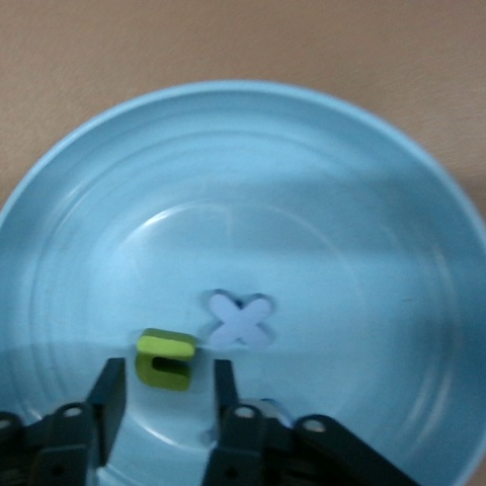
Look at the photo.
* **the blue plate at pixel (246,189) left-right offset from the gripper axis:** Right: 3.2 cm.
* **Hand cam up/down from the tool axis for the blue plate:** Up.
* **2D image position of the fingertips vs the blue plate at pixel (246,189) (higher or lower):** Lower.
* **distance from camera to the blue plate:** 15.6 cm.
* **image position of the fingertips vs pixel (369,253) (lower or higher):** Lower.
